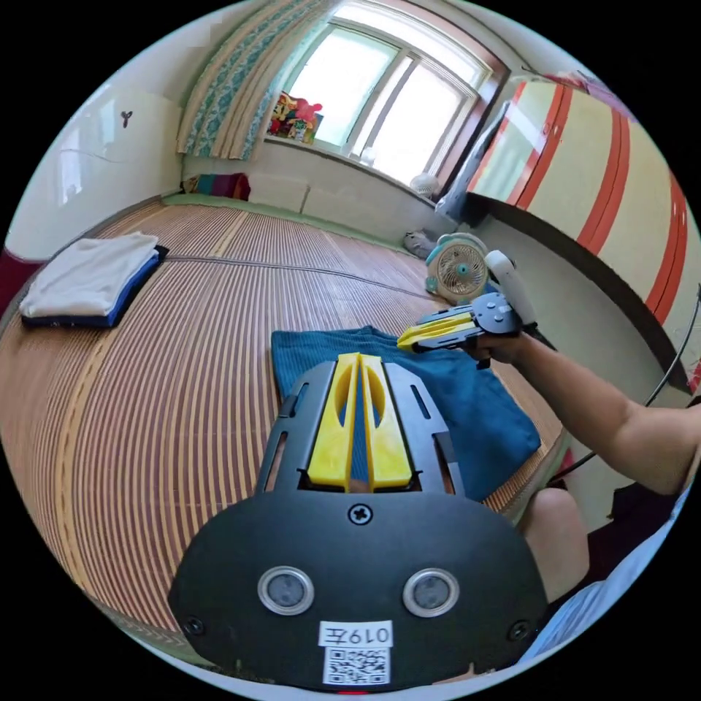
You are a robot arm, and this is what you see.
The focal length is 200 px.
Relative to the camera, the surface at (435,293) sits at a depth of 1182 millimetres.
Relative to the camera, the surface at (454,259) sits at a depth of 1077 millimetres.
Relative to the camera, the surface at (374,250) sits at a depth of 1460 millimetres.
Relative to the camera, the surface at (279,388) sits at a depth of 348 millimetres.
Relative to the camera, the surface at (445,254) sits at a depth of 1074 millimetres.
Relative to the camera, the surface at (275,401) sits at a depth of 330 millimetres.
